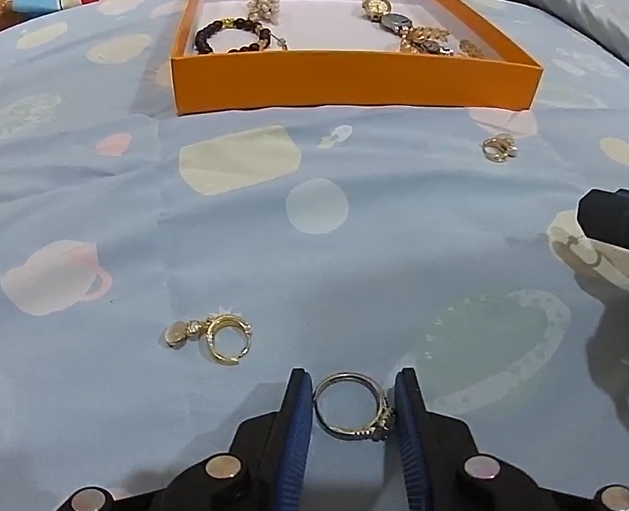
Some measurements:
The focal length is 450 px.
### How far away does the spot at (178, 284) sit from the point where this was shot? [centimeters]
15.3 centimeters.

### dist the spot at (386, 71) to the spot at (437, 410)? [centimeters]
Best guess: 16.9 centimeters.

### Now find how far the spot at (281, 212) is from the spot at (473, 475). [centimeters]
Around 12.7 centimeters.

